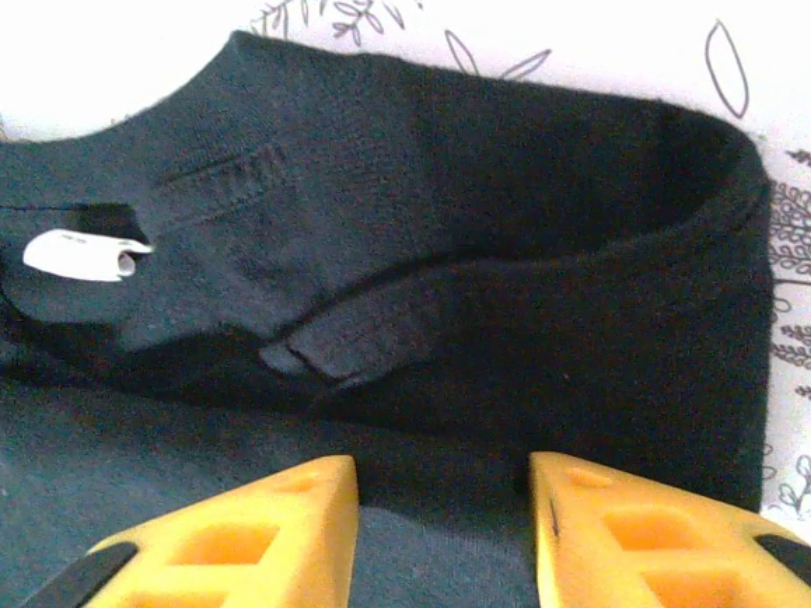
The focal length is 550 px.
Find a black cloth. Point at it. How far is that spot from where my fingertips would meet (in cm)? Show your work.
Where the fingertips would meet: at (442, 479), depth ~ 9.3 cm
Black cloth: at (513, 268), depth ~ 9.2 cm
Ahead = object depth - fingertip depth = 9.2 - 9.3 = -0.1 cm
Right of the fingertips ~ 1.2 cm
Down from the fingertips ~ -3.6 cm
Distance = sqrt(ahead**2 + right**2 + down**2) = sqrt((-0.1)**2 + 1.2**2 + (-3.6)**2) = 3.8 cm
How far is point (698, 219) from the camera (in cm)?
7.8
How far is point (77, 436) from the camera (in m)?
0.139
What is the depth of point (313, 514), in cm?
7.0
